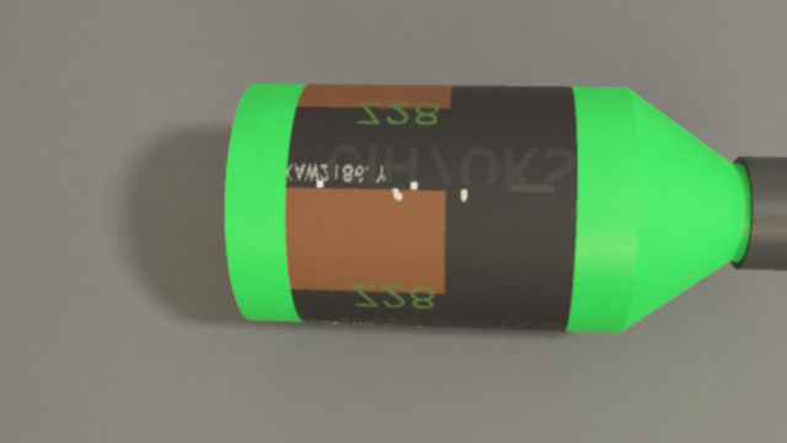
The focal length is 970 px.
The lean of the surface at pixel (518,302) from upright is 15 deg.
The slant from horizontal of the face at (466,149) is 5 deg.
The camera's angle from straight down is 28 deg.
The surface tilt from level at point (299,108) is 18 deg.
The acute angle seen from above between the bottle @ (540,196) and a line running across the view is 4 deg.
